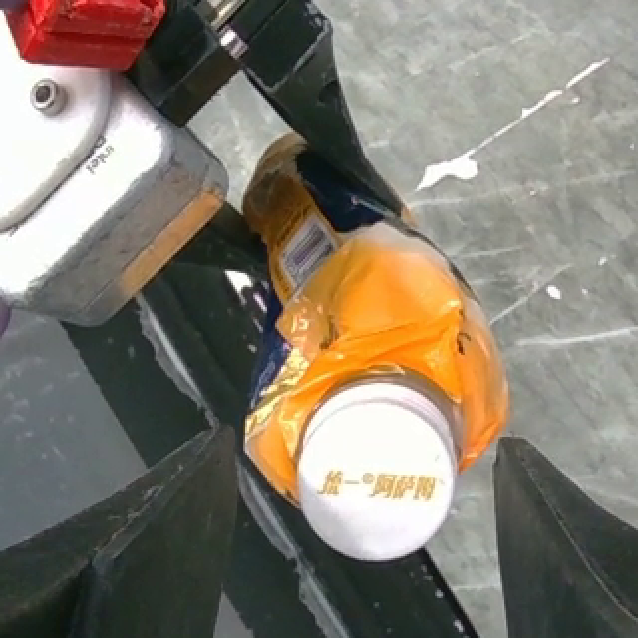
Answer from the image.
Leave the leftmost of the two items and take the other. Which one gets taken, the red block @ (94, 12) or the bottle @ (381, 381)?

The bottle.

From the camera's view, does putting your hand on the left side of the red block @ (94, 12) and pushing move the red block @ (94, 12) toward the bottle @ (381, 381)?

Yes.

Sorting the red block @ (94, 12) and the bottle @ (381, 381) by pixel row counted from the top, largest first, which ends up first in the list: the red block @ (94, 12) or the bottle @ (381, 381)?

The bottle.

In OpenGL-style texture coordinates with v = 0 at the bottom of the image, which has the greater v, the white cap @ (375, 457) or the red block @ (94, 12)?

The red block.

